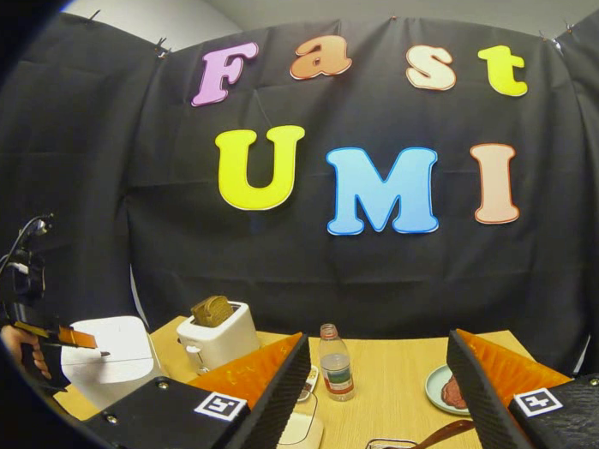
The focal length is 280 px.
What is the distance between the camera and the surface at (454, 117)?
73.0 cm
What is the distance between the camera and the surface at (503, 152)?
67.6 cm
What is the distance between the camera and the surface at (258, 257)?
92.0 cm
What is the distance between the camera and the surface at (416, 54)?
75.9 cm
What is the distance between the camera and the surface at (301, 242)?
87.9 cm
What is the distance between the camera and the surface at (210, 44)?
97.3 cm
